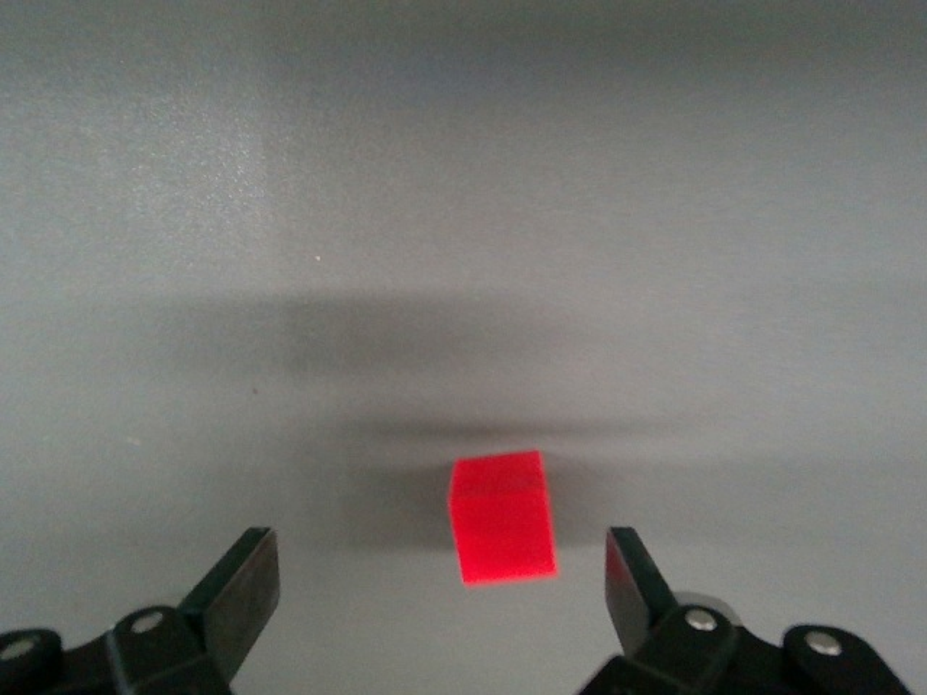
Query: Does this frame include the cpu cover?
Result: no
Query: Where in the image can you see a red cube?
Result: x=503, y=516
